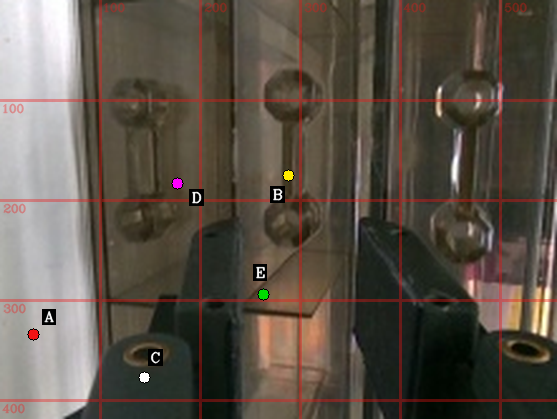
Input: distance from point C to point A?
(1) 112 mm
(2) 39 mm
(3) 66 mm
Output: (3) 66 mm
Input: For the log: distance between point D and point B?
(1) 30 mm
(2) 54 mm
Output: (1) 30 mm
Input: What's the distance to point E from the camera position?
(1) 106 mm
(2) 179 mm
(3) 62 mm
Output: (1) 106 mm
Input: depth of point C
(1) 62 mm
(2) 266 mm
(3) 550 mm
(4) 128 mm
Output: (1) 62 mm
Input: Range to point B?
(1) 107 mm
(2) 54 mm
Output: (1) 107 mm
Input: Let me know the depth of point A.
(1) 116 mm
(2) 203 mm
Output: (1) 116 mm
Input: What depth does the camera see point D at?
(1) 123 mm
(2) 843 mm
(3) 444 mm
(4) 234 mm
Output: (1) 123 mm
